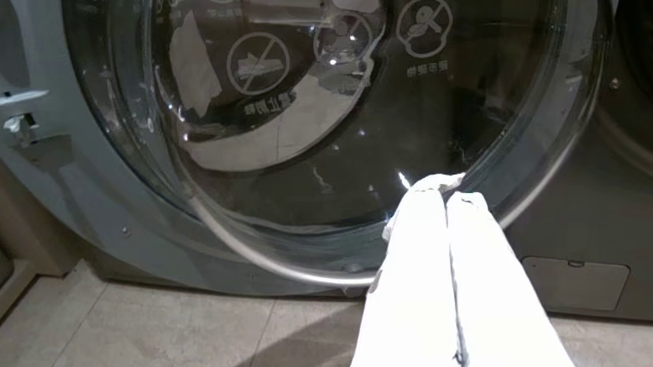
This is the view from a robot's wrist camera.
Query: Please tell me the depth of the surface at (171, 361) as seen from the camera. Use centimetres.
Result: 91.3
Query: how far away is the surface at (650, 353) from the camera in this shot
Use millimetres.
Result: 804
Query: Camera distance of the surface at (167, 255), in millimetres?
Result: 491
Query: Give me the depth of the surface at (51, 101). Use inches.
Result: 15.4
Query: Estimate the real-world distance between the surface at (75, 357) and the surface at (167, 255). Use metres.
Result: 0.580
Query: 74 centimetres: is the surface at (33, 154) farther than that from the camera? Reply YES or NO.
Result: NO
